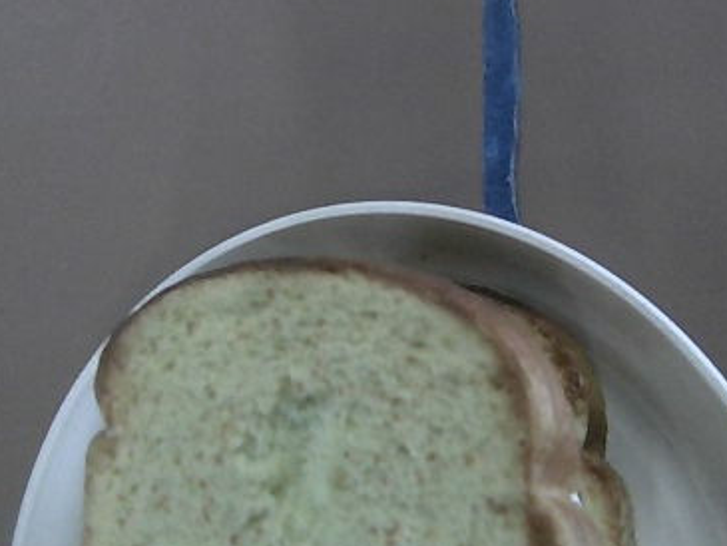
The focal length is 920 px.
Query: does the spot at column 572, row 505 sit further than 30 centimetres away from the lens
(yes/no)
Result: No
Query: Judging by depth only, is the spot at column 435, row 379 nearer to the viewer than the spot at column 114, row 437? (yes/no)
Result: Yes
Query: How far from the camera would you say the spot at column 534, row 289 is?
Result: Approx. 21.7 centimetres
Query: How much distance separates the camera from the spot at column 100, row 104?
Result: Approx. 29.7 centimetres
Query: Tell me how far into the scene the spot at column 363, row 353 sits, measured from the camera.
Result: Approx. 17.4 centimetres
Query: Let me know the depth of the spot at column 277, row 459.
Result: Approx. 18.0 centimetres
